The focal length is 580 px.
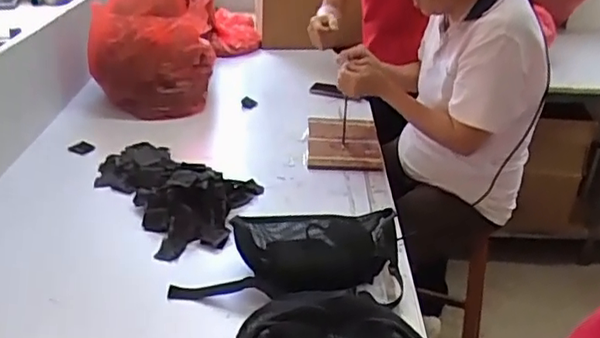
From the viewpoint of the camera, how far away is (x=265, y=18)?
2459 millimetres

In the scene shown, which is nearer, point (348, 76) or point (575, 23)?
point (348, 76)

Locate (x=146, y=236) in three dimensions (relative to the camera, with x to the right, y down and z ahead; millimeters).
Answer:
(-300, 132, 1141)

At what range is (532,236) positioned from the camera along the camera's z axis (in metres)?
2.20

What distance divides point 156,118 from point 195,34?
0.851ft

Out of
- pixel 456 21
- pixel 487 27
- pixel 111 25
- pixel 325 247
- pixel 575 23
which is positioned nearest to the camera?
pixel 325 247

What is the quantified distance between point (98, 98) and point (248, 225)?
835 millimetres

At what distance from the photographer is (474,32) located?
1.20 metres

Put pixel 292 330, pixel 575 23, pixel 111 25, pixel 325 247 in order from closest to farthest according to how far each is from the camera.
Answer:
pixel 292 330 → pixel 325 247 → pixel 111 25 → pixel 575 23

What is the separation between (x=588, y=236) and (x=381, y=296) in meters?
1.58

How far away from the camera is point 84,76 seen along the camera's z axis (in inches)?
64.07

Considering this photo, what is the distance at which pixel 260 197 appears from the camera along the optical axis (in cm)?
128.2

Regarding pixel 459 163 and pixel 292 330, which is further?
pixel 459 163

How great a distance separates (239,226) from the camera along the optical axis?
1.04 meters

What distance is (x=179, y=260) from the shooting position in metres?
1.07

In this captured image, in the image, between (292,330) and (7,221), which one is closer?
(292,330)

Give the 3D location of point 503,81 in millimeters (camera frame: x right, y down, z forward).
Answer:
(423, -183, 1215)

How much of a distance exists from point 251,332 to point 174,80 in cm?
95.7

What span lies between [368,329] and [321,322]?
69mm

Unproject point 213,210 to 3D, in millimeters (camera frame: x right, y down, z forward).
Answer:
(-174, 84, 1177)

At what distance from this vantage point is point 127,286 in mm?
1057

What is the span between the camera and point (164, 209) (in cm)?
117.4

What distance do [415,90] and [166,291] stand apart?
82.8 cm
